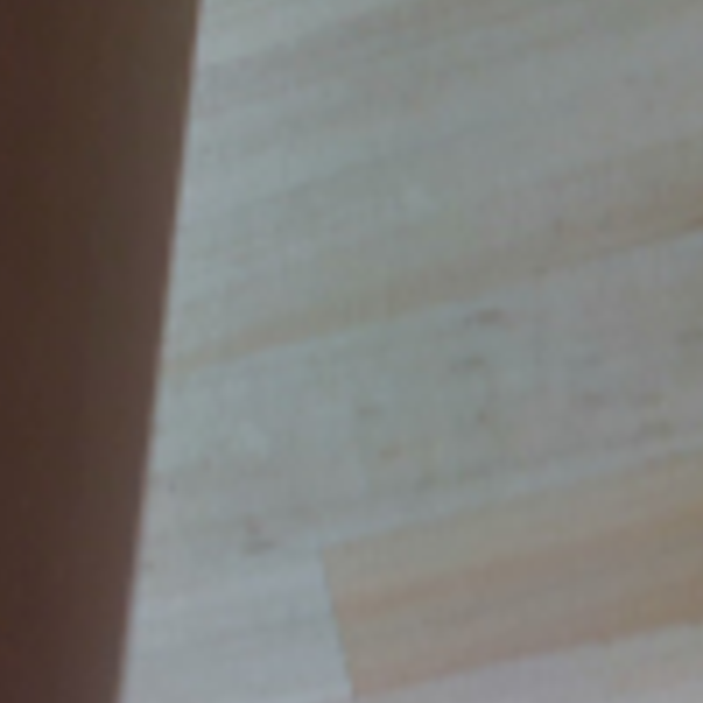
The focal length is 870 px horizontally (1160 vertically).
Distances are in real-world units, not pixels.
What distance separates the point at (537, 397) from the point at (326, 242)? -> 0.045m
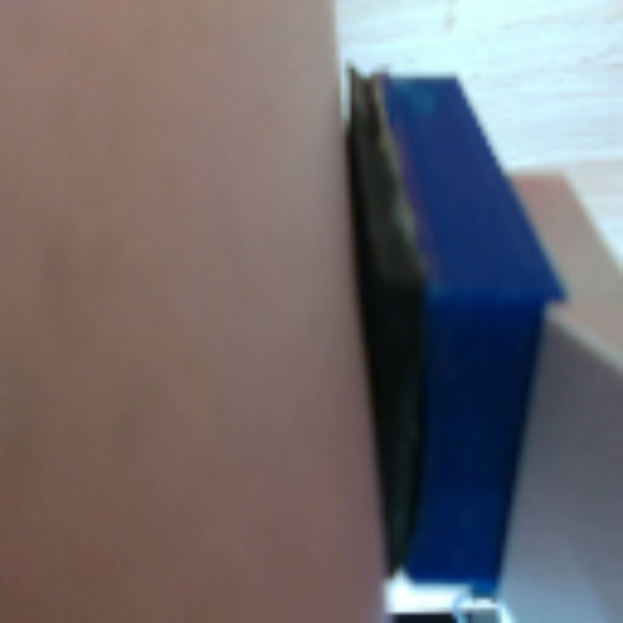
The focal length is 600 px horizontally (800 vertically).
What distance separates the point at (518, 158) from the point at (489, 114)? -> 0.033m
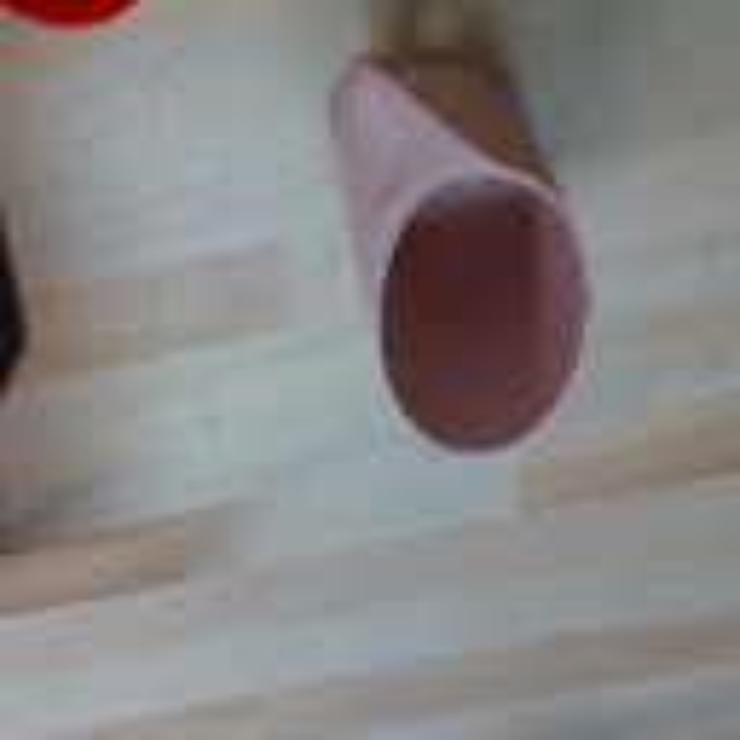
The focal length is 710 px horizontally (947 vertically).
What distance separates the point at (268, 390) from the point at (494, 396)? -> 0.140m
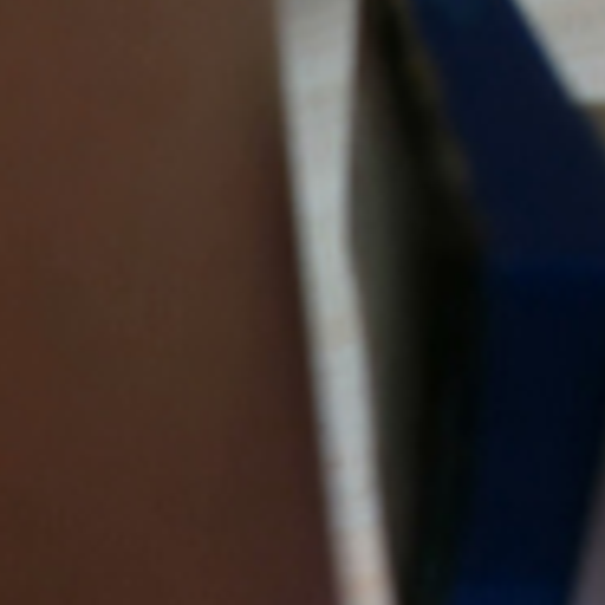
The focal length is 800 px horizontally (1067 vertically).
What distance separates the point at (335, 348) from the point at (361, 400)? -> 0.011m
